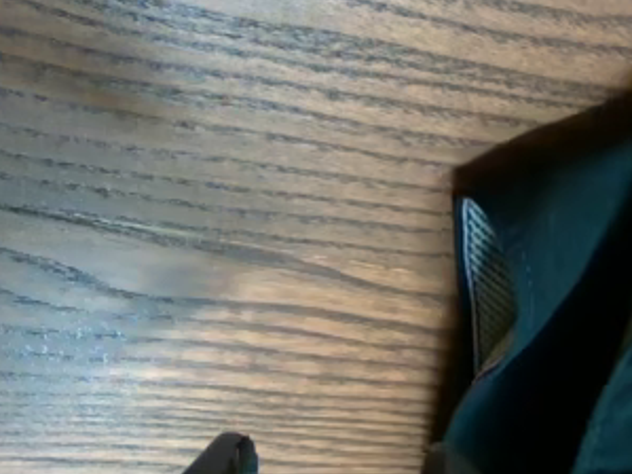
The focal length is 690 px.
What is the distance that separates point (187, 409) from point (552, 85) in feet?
0.348

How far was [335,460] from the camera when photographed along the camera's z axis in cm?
18.3

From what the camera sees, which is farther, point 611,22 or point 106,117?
point 611,22

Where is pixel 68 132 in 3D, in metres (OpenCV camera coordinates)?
(-0.040, -0.017, 0.112)

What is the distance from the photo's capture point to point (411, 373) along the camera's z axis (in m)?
0.176

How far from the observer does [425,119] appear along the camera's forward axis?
0.137 m

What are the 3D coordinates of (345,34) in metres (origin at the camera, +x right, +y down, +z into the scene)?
(0.005, -0.036, 0.121)

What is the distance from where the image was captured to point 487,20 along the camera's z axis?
13.0 cm

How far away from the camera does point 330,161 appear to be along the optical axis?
5.25 inches

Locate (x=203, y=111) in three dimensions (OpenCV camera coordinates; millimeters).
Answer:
(-19, -22, 119)

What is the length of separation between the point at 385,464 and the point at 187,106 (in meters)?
0.121

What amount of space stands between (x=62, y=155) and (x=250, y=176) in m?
0.033

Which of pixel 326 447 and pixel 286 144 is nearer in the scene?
pixel 286 144

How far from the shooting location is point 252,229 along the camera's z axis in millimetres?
135

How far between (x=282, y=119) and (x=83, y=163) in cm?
3.5

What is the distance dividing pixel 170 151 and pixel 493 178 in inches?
2.85

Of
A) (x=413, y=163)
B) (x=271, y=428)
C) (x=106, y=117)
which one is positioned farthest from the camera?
(x=271, y=428)

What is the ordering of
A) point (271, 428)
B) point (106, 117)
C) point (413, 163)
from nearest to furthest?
1. point (106, 117)
2. point (413, 163)
3. point (271, 428)

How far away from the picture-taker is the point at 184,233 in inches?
5.11

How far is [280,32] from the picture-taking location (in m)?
0.116

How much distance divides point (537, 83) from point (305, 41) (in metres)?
0.054

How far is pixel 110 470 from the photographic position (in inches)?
6.07

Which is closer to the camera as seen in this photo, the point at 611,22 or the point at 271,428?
the point at 611,22
